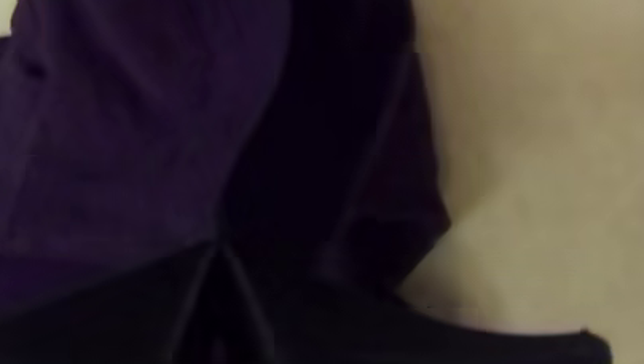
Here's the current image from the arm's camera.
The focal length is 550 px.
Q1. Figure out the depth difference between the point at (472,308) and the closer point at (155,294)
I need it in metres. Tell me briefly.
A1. 0.116 meters farther.

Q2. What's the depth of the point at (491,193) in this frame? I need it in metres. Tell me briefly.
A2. The point at (491,193) sits about 0.185 meters away.

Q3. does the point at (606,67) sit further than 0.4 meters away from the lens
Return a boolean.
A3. False

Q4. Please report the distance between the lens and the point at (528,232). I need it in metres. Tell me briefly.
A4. About 0.180 meters.

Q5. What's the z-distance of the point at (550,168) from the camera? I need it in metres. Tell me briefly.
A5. 0.179 meters or so.

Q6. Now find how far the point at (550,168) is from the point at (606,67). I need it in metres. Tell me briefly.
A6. Looks like 0.042 meters.

